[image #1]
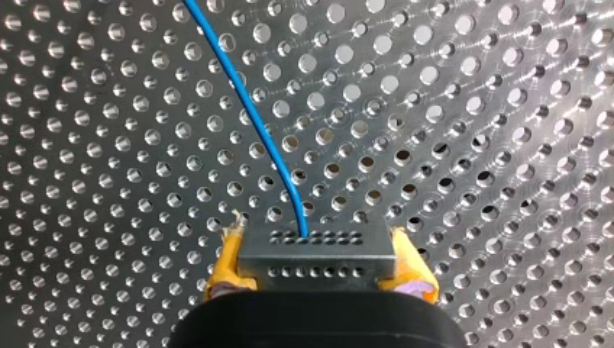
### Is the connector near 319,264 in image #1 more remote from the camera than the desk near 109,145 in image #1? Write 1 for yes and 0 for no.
0

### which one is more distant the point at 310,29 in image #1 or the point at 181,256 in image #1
point at 181,256 in image #1

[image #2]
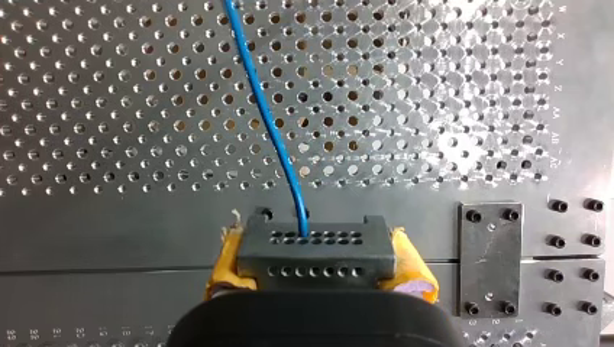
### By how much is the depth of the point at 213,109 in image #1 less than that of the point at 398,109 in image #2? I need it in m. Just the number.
0.102

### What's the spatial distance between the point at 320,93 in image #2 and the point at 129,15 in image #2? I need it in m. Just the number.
0.159

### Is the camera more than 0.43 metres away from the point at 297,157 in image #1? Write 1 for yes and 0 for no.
0

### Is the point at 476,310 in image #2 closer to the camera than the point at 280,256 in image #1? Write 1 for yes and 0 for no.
0

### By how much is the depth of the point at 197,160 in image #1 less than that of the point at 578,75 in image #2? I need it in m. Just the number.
0.084

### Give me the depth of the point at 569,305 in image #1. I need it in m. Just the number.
0.252

